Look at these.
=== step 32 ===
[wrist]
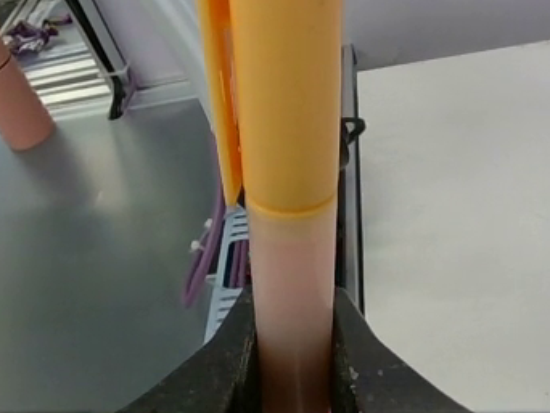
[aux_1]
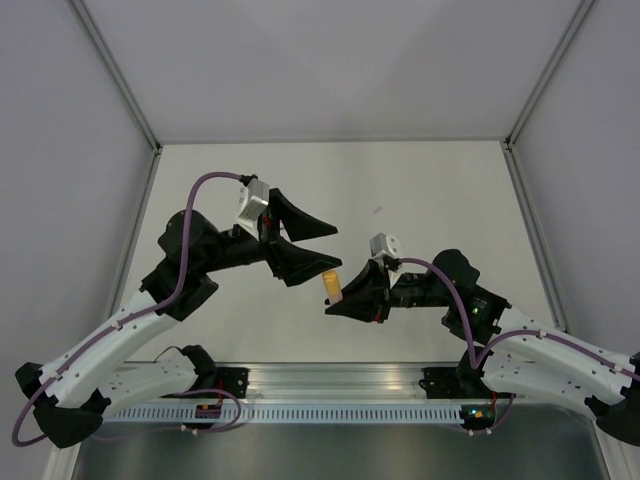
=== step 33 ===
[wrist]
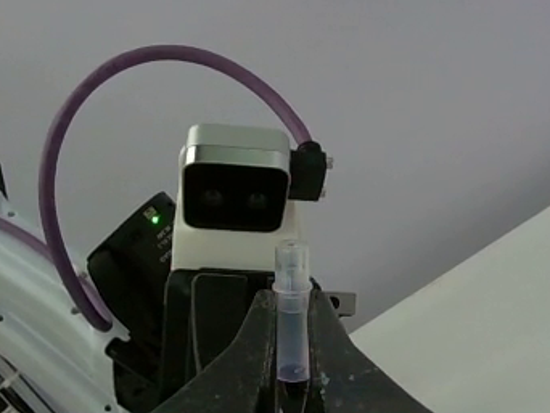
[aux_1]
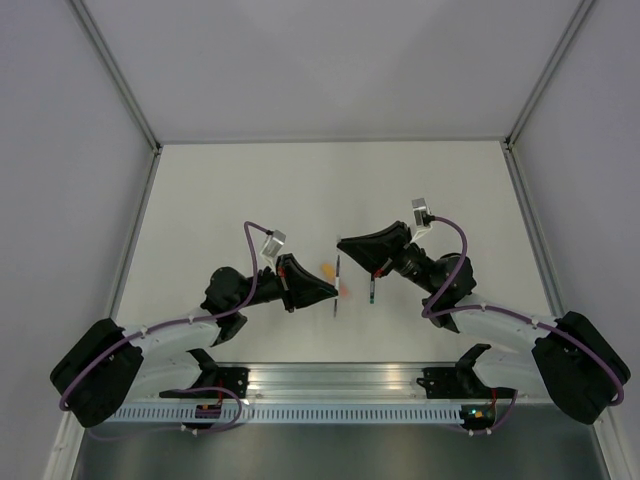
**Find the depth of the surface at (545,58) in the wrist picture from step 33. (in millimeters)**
762

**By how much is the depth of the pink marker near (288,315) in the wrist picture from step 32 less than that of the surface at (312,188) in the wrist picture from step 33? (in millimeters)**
155

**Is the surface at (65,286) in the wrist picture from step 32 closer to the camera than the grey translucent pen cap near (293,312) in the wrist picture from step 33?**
No.

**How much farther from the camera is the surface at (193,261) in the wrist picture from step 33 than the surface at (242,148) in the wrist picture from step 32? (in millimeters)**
168

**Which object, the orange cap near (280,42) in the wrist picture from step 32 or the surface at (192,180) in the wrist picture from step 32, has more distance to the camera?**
surface at (192,180) in the wrist picture from step 32

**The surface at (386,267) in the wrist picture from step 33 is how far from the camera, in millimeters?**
817

